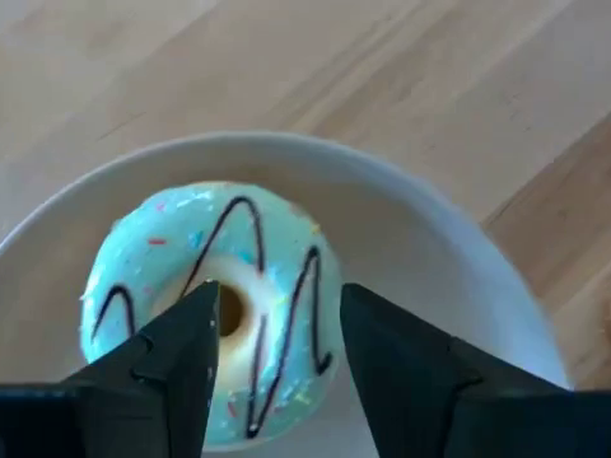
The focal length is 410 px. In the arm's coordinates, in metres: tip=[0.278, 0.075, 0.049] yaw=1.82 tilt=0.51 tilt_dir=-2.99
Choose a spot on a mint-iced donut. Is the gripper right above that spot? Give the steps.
Mint-iced donut: pixel (284, 285)
Spot straight below the gripper: (284, 304)
Error right in the image ≈ 0.000 m
Error up in the image ≈ 0.005 m
Image right, in the arm's axes = (cos(yaw), sin(yaw)) = (cos(1.82), sin(1.82)) = (-0.247, 0.969)
Image up, in the arm's axes = (-sin(yaw), cos(yaw)) = (-0.969, -0.247)
Move = error right × image right + error up × image up = 0.000 × (-0.247, 0.969) + 0.005 × (-0.969, -0.247) = (-0.005, -0.001) m
New position = tip + move = (0.278, 0.075) + (-0.005, -0.001) = (0.273, 0.074) m
Length of the move = √((-0.005)² + (-0.001)²) = 0.005 m
Lined up (within 0.02 m)? 0.005 < 0.02, so yes
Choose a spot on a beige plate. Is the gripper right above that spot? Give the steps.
Beige plate: pixel (439, 255)
Spot straight below the gripper: (284, 304)
Error right in the image ≈ 0.063 m
Error up in the image ≈ 0.017 m
Image right, in the arm's axes = (cos(yaw), sin(yaw)) = (cos(1.82), sin(1.82)) = (-0.247, 0.969)
Image up, in the arm's axes = (-sin(yaw), cos(yaw)) = (-0.969, -0.247)
Move = error right × image right + error up × image up = 0.063 × (-0.247, 0.969) + 0.017 × (-0.969, -0.247) = (-0.032, 0.057) m
New position = tip + move = (0.278, 0.075) + (-0.032, 0.057) = (0.246, 0.132) m
Length of the move = √((-0.032)² + 0.057²) = 0.065 m
Lined up (within 0.02 m)? 0.065 ≥ 0.02, so no
